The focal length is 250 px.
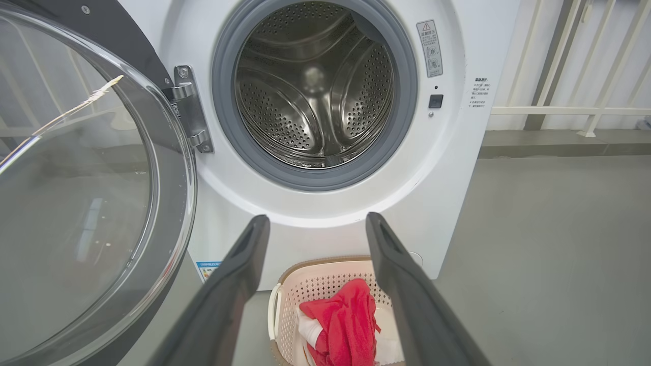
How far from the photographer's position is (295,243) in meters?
0.551

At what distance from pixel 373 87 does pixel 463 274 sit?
609 millimetres

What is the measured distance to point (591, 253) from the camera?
74.5cm

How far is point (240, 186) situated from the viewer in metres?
0.490

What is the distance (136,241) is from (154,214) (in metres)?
0.039

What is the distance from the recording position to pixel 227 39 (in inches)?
14.14

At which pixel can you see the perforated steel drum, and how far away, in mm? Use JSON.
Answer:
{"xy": [315, 86], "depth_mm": 750}

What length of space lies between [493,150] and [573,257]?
0.780m

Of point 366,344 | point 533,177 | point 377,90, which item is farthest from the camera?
point 533,177

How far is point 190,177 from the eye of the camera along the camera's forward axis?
0.285 m

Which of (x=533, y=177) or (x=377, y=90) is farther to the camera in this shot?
(x=533, y=177)

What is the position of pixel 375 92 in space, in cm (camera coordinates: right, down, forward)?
(14.9, -31.9, 75.2)

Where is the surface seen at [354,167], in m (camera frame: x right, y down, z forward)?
(0.055, -0.056, 0.488)

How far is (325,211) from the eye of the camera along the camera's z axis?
531 mm

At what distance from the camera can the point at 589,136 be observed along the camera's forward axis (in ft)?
4.780

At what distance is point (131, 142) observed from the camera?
0.282m

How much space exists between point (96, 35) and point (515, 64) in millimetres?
1753

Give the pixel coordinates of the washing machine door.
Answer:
[86,193]

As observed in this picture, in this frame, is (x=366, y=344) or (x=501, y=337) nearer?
(x=366, y=344)
